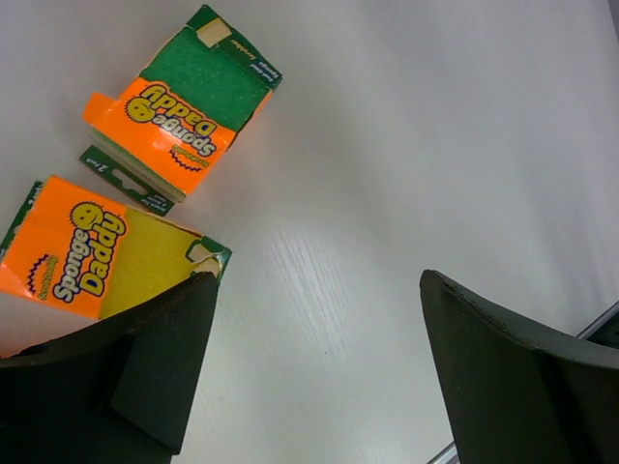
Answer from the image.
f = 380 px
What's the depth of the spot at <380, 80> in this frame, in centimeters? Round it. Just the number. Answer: 37
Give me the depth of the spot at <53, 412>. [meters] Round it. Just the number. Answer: 0.06
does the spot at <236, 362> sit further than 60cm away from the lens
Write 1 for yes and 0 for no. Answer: 0
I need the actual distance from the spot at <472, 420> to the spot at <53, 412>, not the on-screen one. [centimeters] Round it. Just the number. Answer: 10
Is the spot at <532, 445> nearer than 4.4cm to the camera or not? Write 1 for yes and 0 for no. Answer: 0
